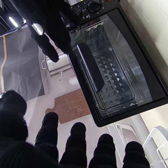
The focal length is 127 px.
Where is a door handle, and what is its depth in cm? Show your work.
Location: (90, 66)
Endpoints: (81, 43), (101, 89)
Size in the image = √((101 - 81)² + (89 - 43)²) = 50 px
Actual size ≈ 12.8 cm
Distance from the camera = focal length · actual size / size in the image = 127 · 12.8 / 50 = 32.5 cm
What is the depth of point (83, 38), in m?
0.343
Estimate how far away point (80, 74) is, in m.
0.311
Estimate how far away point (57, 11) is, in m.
0.211
